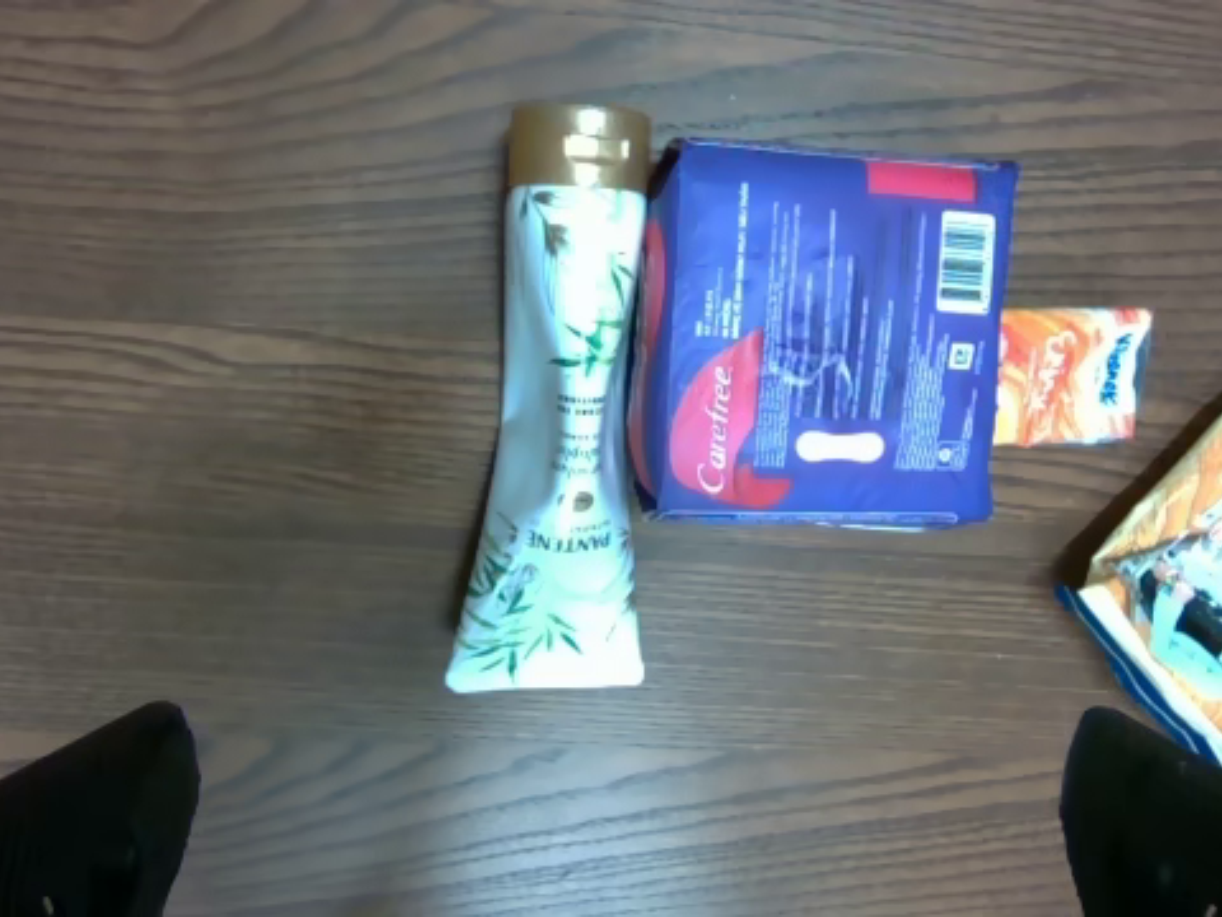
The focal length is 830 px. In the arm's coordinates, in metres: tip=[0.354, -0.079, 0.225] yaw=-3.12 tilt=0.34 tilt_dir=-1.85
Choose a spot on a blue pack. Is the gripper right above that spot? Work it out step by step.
Blue pack: at (823, 332)
Going straight down, the gripper lands at: (556, 488)
Error right in the image ≈ 0.085 m
Error up in the image ≈ 0.053 m
Image right, in the arm's axes = (cos(yaw), sin(yaw)) = (cos(-3.12), sin(-3.12)) = (-1.000, -0.022)
Image up, in the arm's axes = (-sin(yaw), cos(yaw)) = (0.022, -1.000)
Move = error right · image right + error up · image up = 0.085 · (-1.000, -0.022) + 0.053 · (0.022, -1.000) = (-0.084, -0.055) m
New position = tip + move = (0.354, -0.079) + (-0.084, -0.055) = (0.270, -0.134) m
Distance to move = √((-0.084)² + (-0.055)²) = 0.100 m
Lined up (within 0.02 m)? 0.100 ≥ 0.02, so no
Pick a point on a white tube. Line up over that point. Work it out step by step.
White tube: at (556, 436)
Going straight down, the gripper lands at: (556, 488)
Error right in the image ≈ -0.001 m
Error up in the image ≈ 0.017 m
Image right, in the arm's axes = (cos(yaw), sin(yaw)) = (cos(-3.12), sin(-3.12)) = (-1.000, -0.022)
Image up, in the arm's axes = (-sin(yaw), cos(yaw)) = (0.022, -1.000)
Move = error right · image right + error up · image up = -0.001 · (-1.000, -0.022) + 0.017 · (0.022, -1.000) = (0.001, -0.017) m
New position = tip + move = (0.354, -0.079) + (0.001, -0.017) = (0.355, -0.096) m
Distance to move = √(0.001² + (-0.017)²) = 0.017 m
Lined up to begin with (within 0.02 m)? 0.017 < 0.02, so yes
